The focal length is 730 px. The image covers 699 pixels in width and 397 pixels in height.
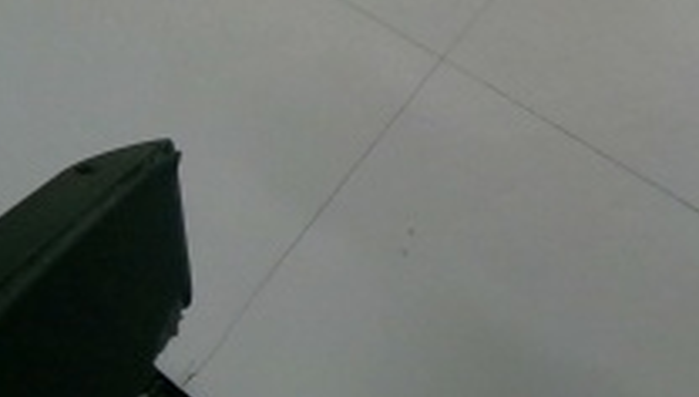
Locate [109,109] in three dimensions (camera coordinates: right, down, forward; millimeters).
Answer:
(-69, -27, 226)

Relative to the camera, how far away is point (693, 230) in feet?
0.577

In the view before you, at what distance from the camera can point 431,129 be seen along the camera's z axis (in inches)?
7.92

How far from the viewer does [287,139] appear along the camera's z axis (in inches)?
8.27

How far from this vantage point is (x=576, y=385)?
172mm

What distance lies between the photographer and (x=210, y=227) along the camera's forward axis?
8.14 inches

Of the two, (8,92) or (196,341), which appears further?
(8,92)

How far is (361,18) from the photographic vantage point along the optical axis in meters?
0.217

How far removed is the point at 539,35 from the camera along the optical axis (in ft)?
0.664

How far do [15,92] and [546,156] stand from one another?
15.9cm

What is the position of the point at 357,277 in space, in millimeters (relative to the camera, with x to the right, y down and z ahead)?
(3, 20, 193)

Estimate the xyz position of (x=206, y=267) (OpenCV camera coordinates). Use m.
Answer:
(-0.036, 0.018, 0.203)

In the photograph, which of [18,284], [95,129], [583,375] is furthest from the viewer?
[95,129]

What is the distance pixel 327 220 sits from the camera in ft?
0.655

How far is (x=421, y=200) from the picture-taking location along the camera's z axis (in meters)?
0.195

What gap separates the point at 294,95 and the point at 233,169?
0.088ft

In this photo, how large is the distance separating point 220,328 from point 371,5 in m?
0.101

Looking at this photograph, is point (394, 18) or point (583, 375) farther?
point (394, 18)

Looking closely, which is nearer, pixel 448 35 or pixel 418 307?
pixel 418 307

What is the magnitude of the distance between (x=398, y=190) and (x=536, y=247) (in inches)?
1.57

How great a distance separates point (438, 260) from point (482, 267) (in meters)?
0.011

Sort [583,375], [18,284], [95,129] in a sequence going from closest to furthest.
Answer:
[18,284]
[583,375]
[95,129]

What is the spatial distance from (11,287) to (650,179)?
15.7cm
